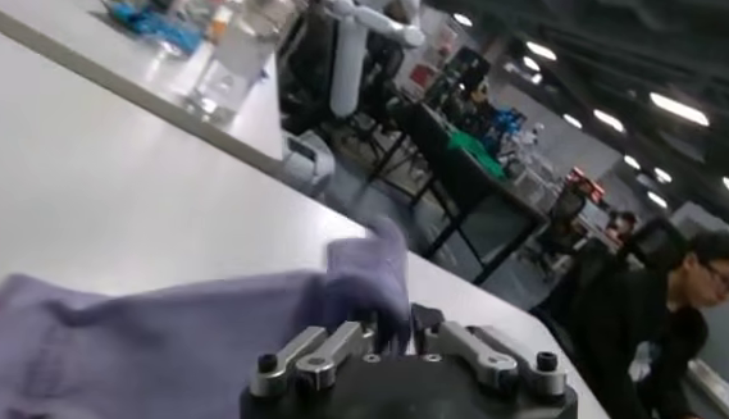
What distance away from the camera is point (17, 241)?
0.904ft

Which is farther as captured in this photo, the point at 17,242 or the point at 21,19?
the point at 21,19

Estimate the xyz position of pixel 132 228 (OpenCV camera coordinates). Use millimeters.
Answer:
(-190, 16, 346)

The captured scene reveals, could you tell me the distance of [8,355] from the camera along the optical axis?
0.733ft

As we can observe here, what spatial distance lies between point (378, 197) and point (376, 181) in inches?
11.35

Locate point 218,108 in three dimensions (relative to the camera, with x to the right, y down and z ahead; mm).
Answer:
(-206, -142, 596)

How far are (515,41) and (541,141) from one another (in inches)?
53.29

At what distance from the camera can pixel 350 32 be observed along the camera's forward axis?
78.44 inches

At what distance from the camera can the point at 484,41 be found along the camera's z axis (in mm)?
5576

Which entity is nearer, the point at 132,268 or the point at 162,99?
the point at 132,268

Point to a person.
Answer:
[675,331]

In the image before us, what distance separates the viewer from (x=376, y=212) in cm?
290.9

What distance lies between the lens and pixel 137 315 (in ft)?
0.855

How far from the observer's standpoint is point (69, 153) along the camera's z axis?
1.201 feet

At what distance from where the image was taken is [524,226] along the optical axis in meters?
2.285

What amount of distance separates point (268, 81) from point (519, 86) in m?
5.295

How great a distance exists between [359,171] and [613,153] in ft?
11.555

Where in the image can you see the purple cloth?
(177, 358)

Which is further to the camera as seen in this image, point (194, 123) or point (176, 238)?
point (194, 123)
